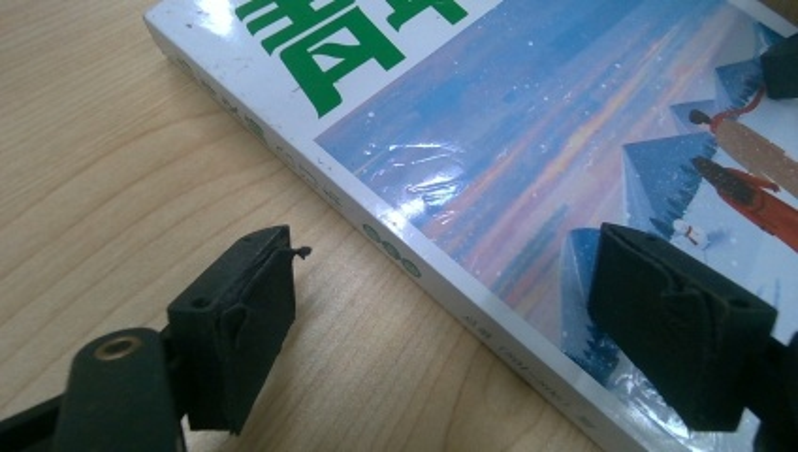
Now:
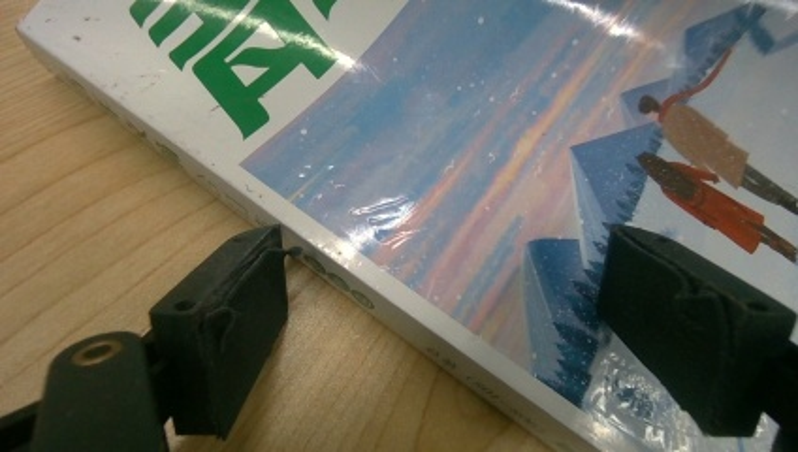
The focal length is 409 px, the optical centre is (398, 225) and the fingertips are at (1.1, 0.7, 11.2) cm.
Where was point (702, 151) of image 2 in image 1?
[760, 162]
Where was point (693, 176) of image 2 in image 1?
[752, 182]
